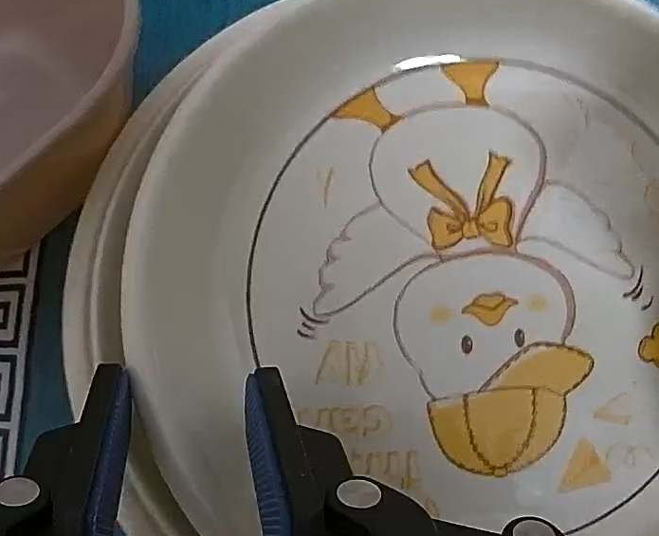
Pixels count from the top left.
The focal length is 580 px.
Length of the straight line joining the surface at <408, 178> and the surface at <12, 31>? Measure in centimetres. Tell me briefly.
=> Looks like 15.2 centimetres.
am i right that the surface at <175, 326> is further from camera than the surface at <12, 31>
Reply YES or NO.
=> NO.
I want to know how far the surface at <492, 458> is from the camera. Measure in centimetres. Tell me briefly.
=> About 13.5 centimetres from the camera.
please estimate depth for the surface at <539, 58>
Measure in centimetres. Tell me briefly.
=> Close to 15.7 centimetres.
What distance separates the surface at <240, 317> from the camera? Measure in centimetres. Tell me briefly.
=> The camera is 13.8 centimetres from the surface at <240, 317>.
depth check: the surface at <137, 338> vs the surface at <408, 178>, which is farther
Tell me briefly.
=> The surface at <408, 178>.
